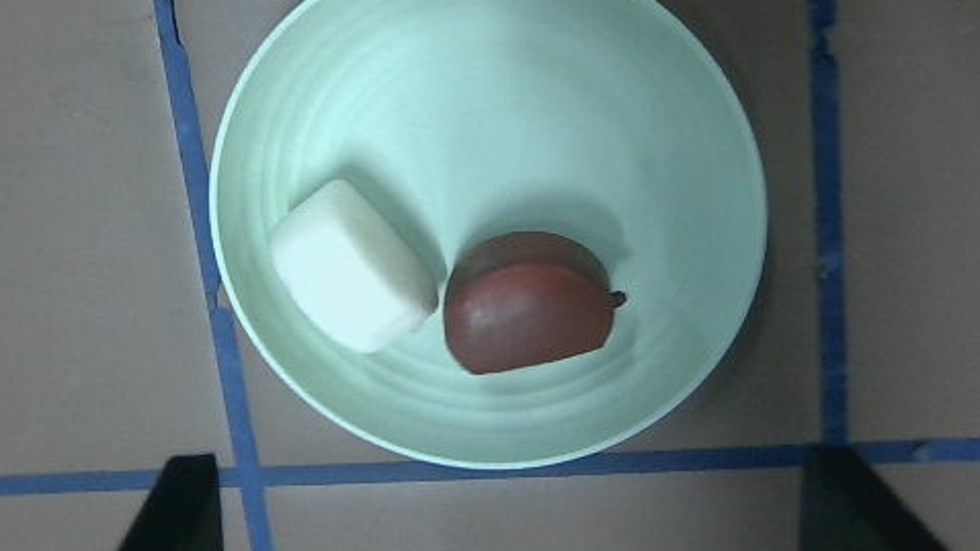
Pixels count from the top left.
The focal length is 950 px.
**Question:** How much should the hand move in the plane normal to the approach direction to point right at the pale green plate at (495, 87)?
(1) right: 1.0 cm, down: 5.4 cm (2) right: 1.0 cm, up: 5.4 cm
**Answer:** 2

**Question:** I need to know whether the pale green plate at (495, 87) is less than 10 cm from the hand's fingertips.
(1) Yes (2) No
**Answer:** 2

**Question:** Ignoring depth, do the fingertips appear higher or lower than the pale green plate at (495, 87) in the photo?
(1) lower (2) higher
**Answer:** 1

